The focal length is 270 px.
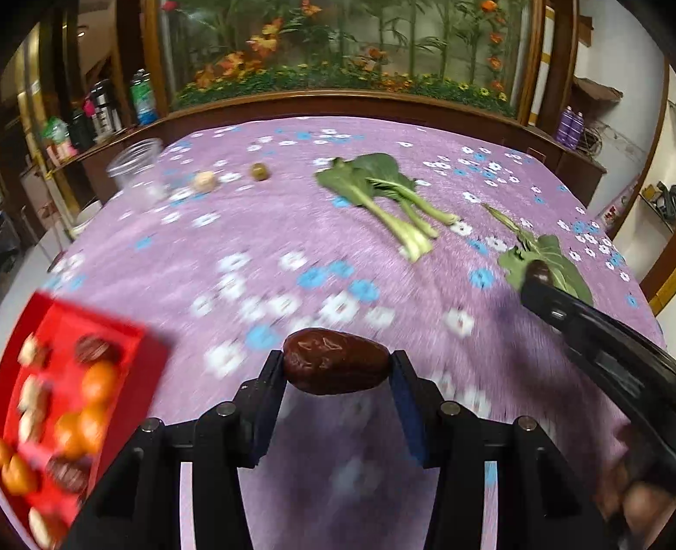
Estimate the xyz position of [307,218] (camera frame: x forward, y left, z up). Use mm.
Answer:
(263, 30, 57)

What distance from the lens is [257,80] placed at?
946 millimetres

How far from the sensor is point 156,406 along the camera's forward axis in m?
0.132

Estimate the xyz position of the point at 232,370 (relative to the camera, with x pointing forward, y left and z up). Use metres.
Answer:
(0.155, 0.068, -0.061)

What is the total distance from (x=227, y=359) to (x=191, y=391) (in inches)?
1.35

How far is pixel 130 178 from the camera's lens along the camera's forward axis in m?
0.250

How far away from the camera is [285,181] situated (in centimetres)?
32.1

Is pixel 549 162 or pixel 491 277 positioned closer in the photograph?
pixel 491 277

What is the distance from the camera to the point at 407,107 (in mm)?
978

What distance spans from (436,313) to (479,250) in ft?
0.331

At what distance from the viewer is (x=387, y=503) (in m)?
0.101

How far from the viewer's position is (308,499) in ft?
0.338

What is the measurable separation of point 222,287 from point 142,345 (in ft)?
0.278

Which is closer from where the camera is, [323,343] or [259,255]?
[323,343]

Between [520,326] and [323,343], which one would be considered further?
[520,326]

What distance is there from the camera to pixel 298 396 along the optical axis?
145 mm

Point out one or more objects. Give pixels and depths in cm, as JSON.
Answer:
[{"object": "wrinkled date", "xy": [335, 361], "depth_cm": 10.1}]

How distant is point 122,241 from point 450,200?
0.410 meters
